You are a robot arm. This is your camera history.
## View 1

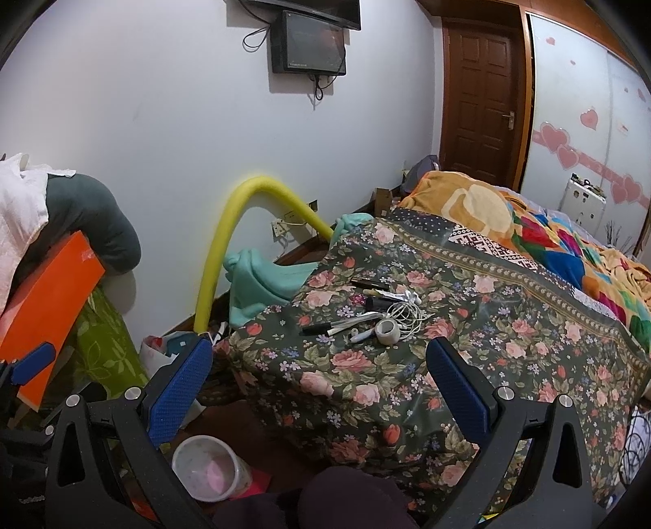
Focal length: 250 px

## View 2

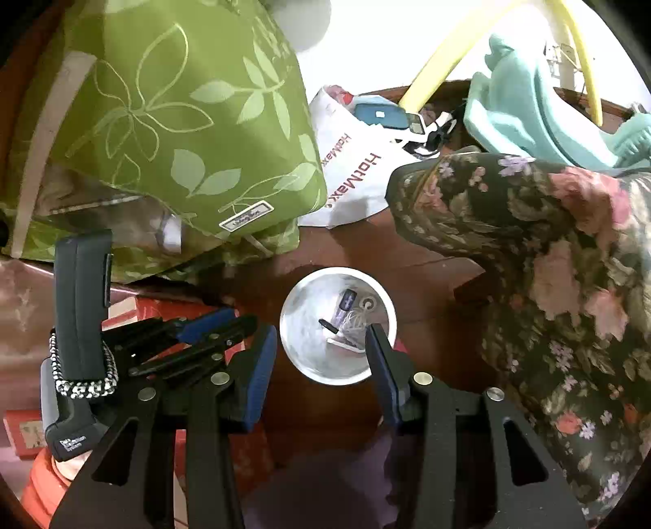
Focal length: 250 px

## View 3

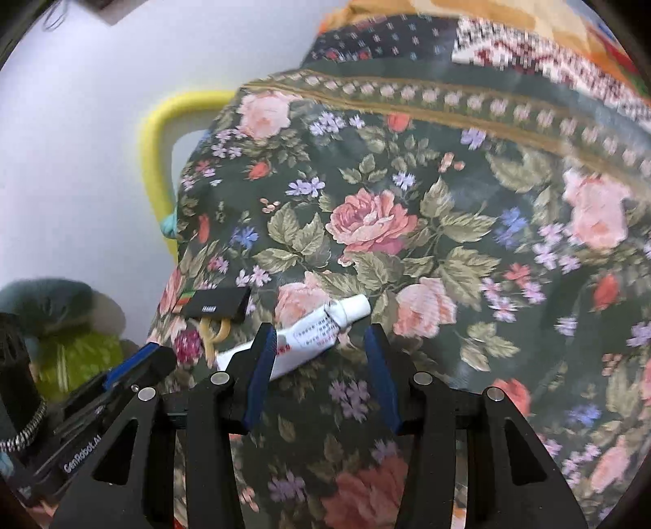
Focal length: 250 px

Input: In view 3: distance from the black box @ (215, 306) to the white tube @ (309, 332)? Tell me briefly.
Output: Best guess: 0.07 meters.
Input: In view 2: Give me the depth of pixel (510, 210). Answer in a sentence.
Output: It's roughly 0.13 meters from the lens.
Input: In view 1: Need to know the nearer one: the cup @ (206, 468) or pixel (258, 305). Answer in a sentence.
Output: The nearer one is the cup @ (206, 468).
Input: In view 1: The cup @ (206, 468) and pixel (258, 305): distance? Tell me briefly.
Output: About 0.61 meters, straight-line.
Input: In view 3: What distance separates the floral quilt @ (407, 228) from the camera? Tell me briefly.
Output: About 0.14 meters.
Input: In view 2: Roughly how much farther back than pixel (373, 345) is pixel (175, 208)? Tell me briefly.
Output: Just about 0.11 meters.
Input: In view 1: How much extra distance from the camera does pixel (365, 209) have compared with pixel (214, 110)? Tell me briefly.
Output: Approximately 1.06 meters.
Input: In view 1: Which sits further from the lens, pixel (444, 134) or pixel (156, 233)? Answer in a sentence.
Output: The more distant is pixel (444, 134).
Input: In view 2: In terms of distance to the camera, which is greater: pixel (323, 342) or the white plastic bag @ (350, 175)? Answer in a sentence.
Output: Pixel (323, 342) is deeper.
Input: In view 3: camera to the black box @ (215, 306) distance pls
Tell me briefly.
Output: 0.16 meters, roughly.
